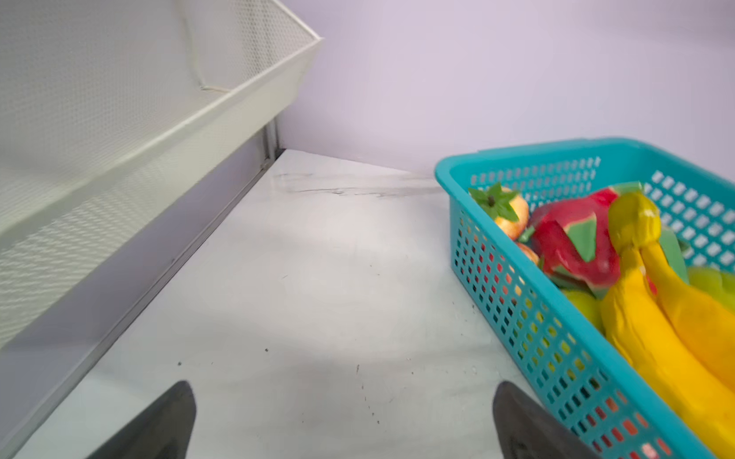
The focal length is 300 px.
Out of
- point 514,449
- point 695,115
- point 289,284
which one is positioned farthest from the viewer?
point 695,115

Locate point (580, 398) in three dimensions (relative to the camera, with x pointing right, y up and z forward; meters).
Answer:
(0.131, -0.098, 0.195)

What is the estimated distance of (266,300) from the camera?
284mm

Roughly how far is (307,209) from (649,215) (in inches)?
12.71

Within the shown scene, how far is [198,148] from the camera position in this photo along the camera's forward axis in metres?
0.154

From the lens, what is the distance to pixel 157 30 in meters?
0.232

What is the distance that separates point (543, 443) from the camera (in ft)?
0.248

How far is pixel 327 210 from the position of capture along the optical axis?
0.388 m

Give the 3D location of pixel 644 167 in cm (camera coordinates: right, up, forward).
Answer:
(30.6, 6.4, 35.3)

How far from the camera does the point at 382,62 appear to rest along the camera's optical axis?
41.4 cm

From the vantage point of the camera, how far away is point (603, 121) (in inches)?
15.79

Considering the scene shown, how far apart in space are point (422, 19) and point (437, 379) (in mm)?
383

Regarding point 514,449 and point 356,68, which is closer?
point 514,449

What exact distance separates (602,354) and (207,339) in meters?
0.275

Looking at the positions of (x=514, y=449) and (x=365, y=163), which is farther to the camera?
(x=365, y=163)

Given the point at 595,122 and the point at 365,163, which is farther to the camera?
the point at 365,163

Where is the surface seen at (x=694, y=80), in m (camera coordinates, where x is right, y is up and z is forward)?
(0.364, 0.156, 0.361)

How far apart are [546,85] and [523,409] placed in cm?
41.6

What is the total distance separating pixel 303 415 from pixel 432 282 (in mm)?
169

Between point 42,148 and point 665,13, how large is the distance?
0.556 meters

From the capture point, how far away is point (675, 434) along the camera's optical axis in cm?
13.5

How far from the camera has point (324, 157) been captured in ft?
1.600

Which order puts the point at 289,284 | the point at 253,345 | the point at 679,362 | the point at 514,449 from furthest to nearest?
the point at 289,284, the point at 253,345, the point at 679,362, the point at 514,449
